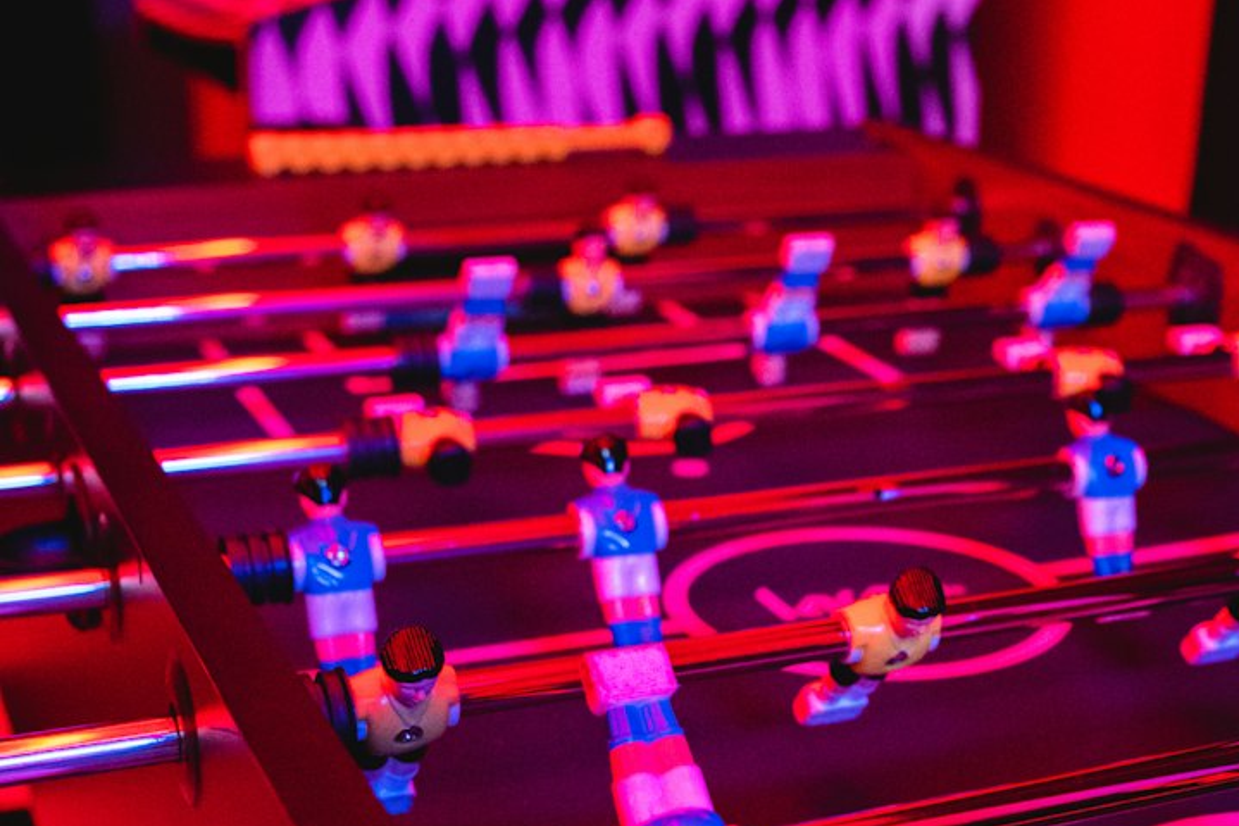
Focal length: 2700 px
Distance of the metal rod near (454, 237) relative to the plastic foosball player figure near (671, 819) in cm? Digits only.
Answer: 82
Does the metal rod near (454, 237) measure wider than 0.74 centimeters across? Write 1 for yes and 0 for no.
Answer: 1
